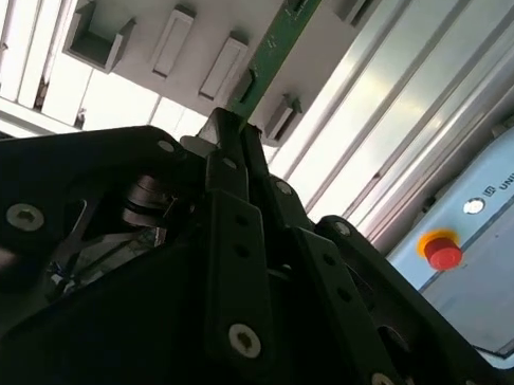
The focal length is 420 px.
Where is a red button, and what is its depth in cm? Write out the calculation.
Location: (443, 254)
Edge pixels: (435, 239), (451, 268)
Size in the image = √((451 − 435)² + (268 − 239)²) = 33 px
True size ≈ 2.9 cm
Distance = focal length × true size / size in the image = 420 × 2.9 / 33 = 36.9 cm
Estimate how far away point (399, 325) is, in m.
0.100
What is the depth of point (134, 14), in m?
0.328
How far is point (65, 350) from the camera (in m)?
0.059
